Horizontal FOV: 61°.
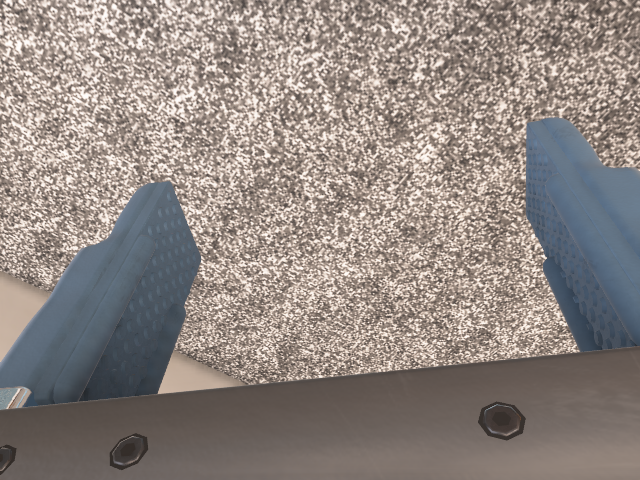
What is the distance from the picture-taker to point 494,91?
106.8cm

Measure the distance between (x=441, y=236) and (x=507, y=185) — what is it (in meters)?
0.185

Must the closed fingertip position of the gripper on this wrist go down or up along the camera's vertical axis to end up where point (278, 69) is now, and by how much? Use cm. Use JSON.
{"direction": "up", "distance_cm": 31.9}

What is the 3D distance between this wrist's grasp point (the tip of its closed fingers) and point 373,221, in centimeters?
110.6

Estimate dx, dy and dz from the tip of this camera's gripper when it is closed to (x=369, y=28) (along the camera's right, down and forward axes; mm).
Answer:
(84, -379, 860)

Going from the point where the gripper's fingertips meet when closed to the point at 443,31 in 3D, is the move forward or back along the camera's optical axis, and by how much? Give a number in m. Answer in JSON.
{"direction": "forward", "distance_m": 0.856}

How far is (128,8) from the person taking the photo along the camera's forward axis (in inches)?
39.89

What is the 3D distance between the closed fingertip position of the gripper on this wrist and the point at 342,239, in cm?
113.4

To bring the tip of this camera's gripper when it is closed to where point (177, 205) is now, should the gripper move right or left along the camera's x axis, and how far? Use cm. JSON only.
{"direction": "left", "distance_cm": 4.8}

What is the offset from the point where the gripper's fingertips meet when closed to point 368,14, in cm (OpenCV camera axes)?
(8.0, -39.9, 84.6)

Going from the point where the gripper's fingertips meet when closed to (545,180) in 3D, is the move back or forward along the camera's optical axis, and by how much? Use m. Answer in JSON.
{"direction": "back", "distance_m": 0.027}

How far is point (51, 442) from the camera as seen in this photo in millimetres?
69

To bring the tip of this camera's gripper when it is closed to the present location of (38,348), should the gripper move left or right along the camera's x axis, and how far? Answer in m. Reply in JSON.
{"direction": "left", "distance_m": 0.060}

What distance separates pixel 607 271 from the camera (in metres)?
0.090

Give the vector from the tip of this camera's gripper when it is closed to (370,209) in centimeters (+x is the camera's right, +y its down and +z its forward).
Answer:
(10.6, -5.7, 108.2)

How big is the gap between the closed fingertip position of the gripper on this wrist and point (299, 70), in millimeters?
965

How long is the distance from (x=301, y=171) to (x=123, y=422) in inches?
44.59

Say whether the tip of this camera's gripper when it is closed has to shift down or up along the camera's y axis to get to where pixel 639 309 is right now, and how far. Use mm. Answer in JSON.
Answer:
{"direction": "down", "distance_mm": 22}

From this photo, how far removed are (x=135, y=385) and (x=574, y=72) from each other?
1.116m

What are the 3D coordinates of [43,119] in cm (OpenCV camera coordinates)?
(-58.0, -25.3, 114.9)
